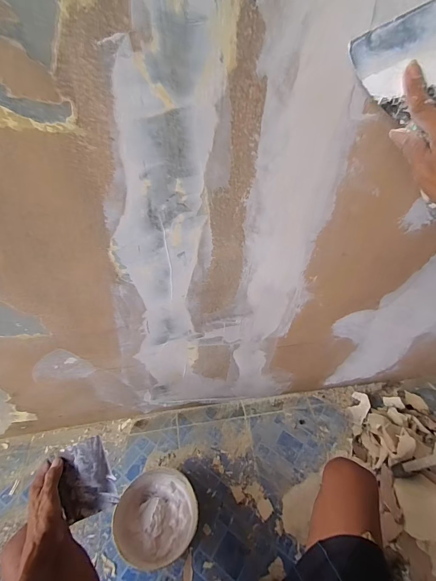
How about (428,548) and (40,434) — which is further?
(40,434)

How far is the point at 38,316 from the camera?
537 millimetres

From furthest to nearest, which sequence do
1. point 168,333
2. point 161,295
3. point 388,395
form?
1. point 388,395
2. point 168,333
3. point 161,295

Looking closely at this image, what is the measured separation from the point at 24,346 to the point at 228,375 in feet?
1.546

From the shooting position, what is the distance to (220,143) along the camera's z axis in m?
0.368

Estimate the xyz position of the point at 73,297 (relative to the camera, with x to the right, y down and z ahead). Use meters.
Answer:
(-0.241, 0.011, 0.524)

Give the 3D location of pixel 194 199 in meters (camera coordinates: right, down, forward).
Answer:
(-0.031, -0.121, 0.417)

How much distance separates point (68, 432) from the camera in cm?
89.9

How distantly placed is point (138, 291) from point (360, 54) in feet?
1.394

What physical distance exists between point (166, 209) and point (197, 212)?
1.67 inches

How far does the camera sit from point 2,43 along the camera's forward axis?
0.899 ft

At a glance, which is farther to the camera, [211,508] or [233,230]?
[211,508]

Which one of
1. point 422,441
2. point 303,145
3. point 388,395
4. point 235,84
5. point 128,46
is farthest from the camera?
point 388,395

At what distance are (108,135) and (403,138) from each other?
1.029 feet

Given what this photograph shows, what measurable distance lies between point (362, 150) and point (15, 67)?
39.1cm

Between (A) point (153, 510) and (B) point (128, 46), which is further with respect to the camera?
(A) point (153, 510)

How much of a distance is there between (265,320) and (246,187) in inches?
12.62

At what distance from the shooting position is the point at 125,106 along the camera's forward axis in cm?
32.6

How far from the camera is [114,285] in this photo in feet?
1.674

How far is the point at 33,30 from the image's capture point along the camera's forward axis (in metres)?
0.271

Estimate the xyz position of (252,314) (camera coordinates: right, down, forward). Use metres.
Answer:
(0.070, 0.048, 0.636)

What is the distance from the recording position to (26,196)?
38.2 centimetres

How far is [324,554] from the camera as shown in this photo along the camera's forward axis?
0.527 m
